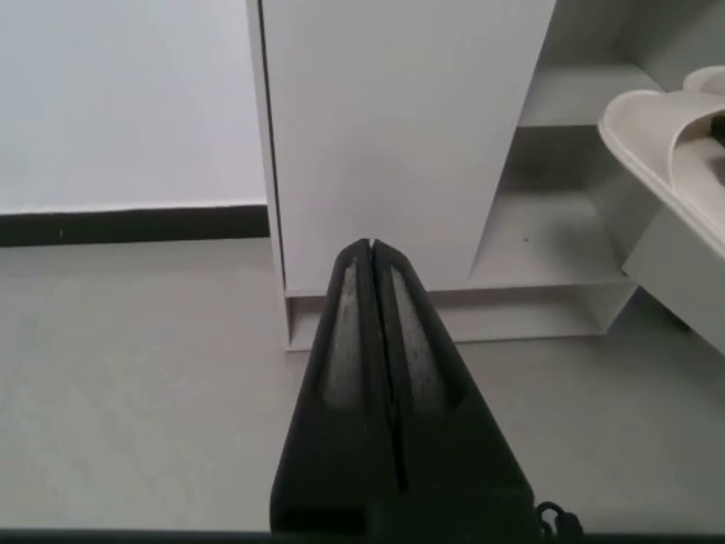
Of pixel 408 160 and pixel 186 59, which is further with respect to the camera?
pixel 186 59

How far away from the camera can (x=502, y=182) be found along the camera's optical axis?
2.191ft

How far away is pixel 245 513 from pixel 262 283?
0.967 ft

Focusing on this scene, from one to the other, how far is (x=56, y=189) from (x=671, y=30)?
73.3 cm

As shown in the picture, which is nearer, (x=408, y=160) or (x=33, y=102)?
(x=408, y=160)

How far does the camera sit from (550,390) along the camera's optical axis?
2.046 feet

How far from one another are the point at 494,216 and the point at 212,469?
44.5 centimetres

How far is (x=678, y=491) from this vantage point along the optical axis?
1.816 ft

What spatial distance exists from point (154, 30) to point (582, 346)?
64.6 centimetres

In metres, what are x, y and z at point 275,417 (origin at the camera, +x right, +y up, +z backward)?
(-0.102, -0.168, -0.560)

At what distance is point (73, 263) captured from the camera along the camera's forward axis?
2.195 feet

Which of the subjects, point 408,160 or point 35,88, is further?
point 35,88

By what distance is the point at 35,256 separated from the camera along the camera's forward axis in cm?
66.8

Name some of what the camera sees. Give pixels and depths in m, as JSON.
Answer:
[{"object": "white slippers", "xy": [716, 166], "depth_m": 0.301}]

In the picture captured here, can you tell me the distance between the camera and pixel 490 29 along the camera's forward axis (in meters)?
0.350

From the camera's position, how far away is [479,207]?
47.3 cm

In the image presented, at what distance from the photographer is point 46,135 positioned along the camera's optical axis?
1.887ft

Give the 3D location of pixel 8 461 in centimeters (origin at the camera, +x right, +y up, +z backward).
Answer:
(-38.6, -20.7, -50.3)
